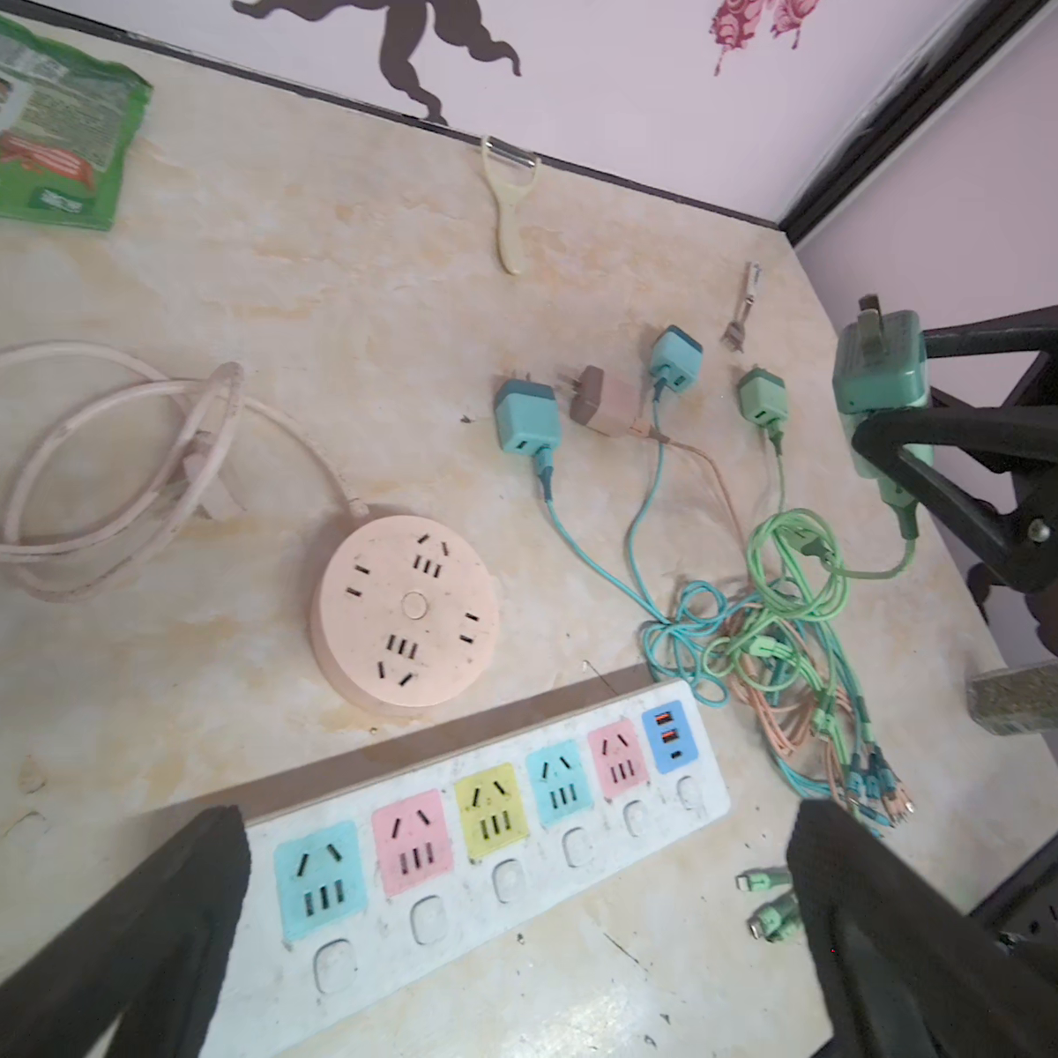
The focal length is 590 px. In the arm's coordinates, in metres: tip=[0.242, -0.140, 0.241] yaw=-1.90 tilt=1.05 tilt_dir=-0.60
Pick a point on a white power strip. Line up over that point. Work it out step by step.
White power strip: at (482, 824)
Spot straight below the gripper: (306, 864)
Error right in the image ≈ 0.082 m
Error up in the image ≈ 0.016 m
Image right, in the arm's axes = (cos(yaw), sin(yaw)) = (cos(-1.90), sin(-1.90)) = (-0.323, -0.946)
Image up, in the arm's axes = (-sin(yaw), cos(yaw)) = (0.946, -0.323)
Move = error right × image right + error up × image up = 0.082 × (-0.323, -0.946) + 0.016 × (0.946, -0.323) = (-0.011, -0.083) m
Target = tip + move = (0.242, -0.140) + (-0.011, -0.083) = (0.231, -0.223) m
Distance to move = √((-0.011)² + (-0.083)²) = 0.084 m
Lined up already (within 0.02 m)? 0.084 ≥ 0.02, so no
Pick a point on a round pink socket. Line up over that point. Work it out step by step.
Round pink socket: at (406, 614)
Spot straight below the gripper: (306, 864)
Error right in the image ≈ 0.033 m
Error up in the image ≈ 0.110 m
Image right, in the arm's axes = (cos(yaw), sin(yaw)) = (cos(-1.90), sin(-1.90)) = (-0.323, -0.946)
Image up, in the arm's axes = (-sin(yaw), cos(yaw)) = (0.946, -0.323)
Move = error right × image right + error up × image up = 0.033 × (-0.323, -0.946) + 0.110 × (0.946, -0.323) = (0.093, -0.067) m
Target = tip + move = (0.242, -0.140) + (0.093, -0.067) = (0.335, -0.207) m
Distance to move = √(0.093² + (-0.067)²) = 0.115 m
Lined up already (within 0.02 m)? 0.115 ≥ 0.02, so no
